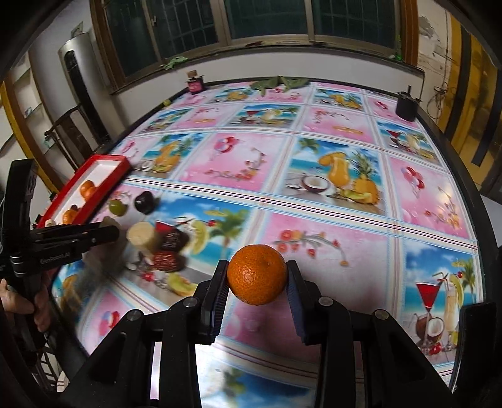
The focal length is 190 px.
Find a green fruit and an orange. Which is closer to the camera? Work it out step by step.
Green fruit: pixel (117, 207), depth: about 22.7 cm
Orange: pixel (257, 272), depth: about 9.5 cm
Compare the depths: 9.5 < 22.7
Closer to the camera: orange
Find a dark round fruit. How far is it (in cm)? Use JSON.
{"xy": [145, 201], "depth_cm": 21.6}
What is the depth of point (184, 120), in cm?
41.0
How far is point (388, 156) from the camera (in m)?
0.24
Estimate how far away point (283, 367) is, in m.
0.11
